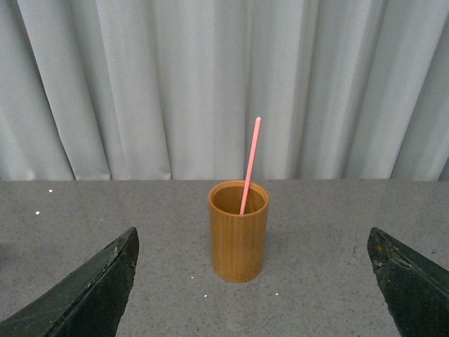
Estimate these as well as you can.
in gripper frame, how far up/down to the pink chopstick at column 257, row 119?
2.6 inches down
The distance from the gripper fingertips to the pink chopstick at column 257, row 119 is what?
12.5 inches
